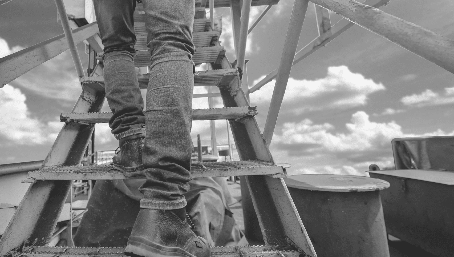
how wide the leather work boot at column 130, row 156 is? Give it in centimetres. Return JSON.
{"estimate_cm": 9.5}
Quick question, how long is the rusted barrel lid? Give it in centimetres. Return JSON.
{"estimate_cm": 55.7}
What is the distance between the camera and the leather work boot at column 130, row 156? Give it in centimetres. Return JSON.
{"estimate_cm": 91.1}
